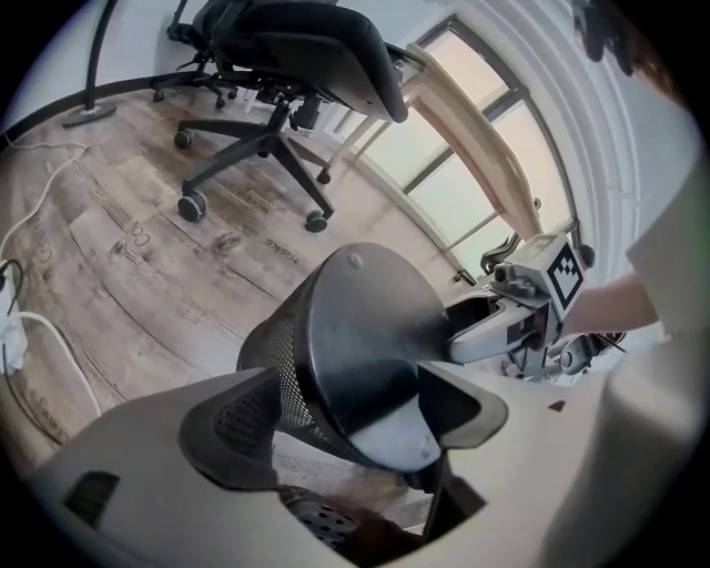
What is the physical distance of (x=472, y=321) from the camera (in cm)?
20.1

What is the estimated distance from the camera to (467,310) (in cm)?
20.2

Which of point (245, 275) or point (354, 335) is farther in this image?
point (245, 275)

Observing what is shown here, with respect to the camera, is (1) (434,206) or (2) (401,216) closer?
(2) (401,216)

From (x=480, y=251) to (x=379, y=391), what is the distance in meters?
2.368

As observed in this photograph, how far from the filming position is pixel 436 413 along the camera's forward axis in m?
0.082

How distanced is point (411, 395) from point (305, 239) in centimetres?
48.9

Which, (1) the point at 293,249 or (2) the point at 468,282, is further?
(2) the point at 468,282

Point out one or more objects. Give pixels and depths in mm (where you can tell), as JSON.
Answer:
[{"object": "black office chair", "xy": [287, 68]}, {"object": "wastebasket", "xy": [355, 333], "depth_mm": 104}]

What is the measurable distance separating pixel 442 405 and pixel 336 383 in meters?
0.064

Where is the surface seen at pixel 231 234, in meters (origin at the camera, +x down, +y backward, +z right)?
(-0.121, -0.343, -0.292)

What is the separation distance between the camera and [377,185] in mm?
1358

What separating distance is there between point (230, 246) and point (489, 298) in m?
0.490

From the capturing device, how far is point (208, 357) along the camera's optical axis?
215mm

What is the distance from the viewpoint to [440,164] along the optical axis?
131.2cm

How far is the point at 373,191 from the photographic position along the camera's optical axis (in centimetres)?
119.6

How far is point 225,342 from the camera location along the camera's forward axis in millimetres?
246

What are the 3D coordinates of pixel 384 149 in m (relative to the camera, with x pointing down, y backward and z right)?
(-1.342, -1.369, 0.320)
